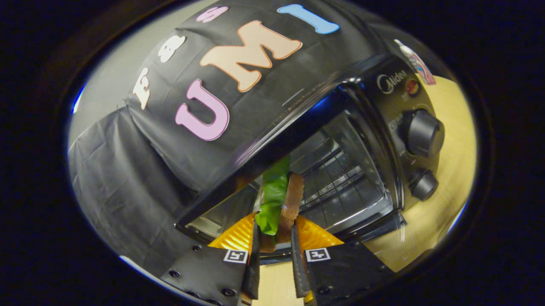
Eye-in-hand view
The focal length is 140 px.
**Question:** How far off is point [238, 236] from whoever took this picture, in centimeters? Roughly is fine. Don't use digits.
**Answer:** nine centimetres

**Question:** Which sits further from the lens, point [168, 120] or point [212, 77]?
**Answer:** point [168, 120]

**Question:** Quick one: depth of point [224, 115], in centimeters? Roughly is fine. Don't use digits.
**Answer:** fifty-six centimetres

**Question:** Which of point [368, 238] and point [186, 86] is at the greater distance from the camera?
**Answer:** point [186, 86]

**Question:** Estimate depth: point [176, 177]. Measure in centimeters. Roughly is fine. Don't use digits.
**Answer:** seventy-four centimetres

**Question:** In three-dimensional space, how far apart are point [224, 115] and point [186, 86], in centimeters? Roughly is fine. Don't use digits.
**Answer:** twenty-eight centimetres

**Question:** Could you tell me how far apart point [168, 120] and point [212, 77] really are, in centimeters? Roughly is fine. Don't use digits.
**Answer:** forty centimetres

